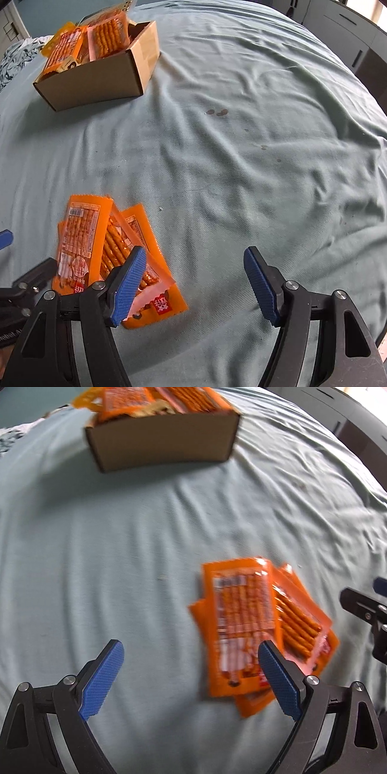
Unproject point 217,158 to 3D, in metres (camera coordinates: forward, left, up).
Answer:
(0.183, -0.024, 0.036)

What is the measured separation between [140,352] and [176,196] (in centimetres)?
16.1

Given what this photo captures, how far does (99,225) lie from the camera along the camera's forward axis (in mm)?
151

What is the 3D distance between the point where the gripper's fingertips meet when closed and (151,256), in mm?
45

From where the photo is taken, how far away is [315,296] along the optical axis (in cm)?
6.4

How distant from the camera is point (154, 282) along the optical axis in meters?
0.14

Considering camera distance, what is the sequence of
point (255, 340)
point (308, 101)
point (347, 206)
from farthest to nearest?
point (308, 101) > point (347, 206) > point (255, 340)

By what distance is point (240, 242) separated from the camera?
0.15 metres

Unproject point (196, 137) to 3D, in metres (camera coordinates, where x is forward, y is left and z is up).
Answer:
(0.192, -0.004, 0.061)

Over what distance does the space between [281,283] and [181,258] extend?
0.316 feet

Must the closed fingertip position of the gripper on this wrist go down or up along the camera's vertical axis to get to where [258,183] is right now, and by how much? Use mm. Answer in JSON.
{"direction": "up", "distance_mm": 53}

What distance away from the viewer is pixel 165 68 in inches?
9.41

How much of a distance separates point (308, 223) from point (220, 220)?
0.09 meters

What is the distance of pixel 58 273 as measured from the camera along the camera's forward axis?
137 mm

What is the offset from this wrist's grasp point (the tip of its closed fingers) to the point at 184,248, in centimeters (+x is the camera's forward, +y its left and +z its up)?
(2.9, 1.0, -0.5)

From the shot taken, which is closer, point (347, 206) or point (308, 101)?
point (347, 206)

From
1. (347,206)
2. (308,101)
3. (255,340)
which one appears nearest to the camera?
(255,340)

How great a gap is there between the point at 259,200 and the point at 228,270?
7.2cm

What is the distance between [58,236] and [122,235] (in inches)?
3.27

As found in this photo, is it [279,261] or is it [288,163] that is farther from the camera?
[288,163]

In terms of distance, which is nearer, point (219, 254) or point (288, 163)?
point (219, 254)

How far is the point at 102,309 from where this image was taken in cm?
6.0

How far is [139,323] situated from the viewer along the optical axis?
0.13m

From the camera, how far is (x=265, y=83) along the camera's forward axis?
0.22m

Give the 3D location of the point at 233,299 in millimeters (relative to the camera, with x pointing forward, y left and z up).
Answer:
(136, -35, -90)

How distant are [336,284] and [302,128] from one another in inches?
7.26

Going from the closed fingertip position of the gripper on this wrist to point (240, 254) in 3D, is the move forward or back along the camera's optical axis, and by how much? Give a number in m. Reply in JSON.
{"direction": "forward", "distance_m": 0.024}
